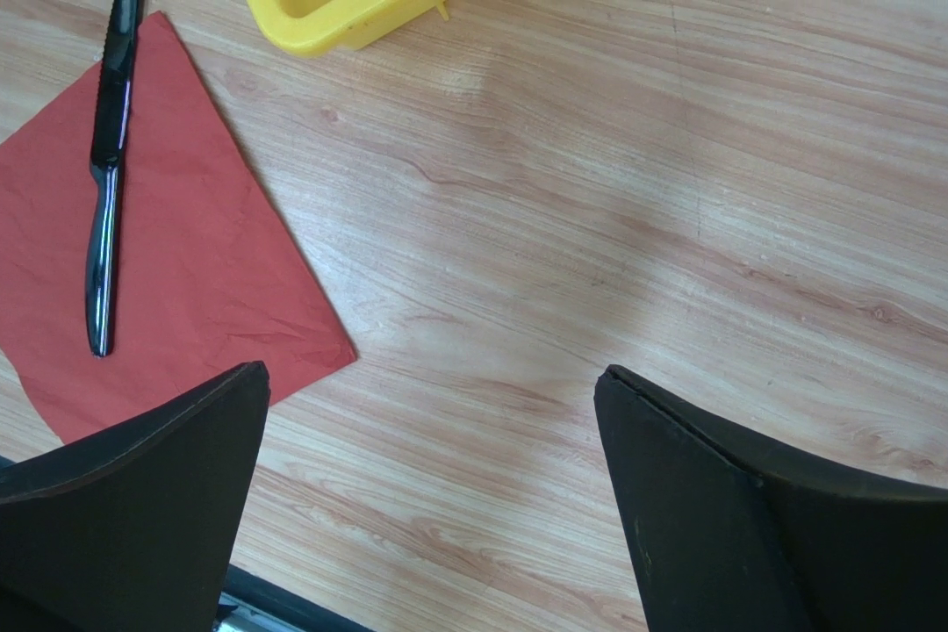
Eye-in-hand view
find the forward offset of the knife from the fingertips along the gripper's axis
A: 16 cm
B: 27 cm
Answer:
A
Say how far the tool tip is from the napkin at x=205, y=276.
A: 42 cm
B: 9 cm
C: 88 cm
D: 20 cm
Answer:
D
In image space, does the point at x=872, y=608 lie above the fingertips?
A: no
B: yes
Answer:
A
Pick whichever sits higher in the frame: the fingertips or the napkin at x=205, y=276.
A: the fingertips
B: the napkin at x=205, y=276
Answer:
B
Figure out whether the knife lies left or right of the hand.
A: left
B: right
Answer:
A
